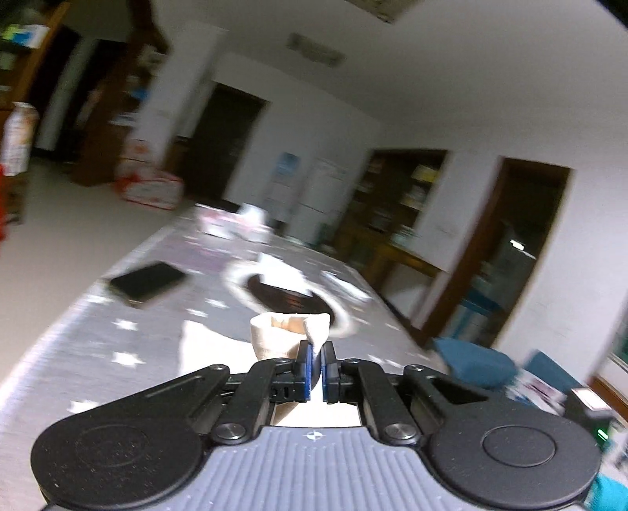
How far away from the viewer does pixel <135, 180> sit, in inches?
116.4 inches.

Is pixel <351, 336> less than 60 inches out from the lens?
Yes.

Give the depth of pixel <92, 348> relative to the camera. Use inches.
9.7 inches.

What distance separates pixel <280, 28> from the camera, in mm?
2726 millimetres.

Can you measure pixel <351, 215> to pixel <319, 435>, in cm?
512.1 centimetres.

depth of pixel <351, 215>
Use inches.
197.9 inches.

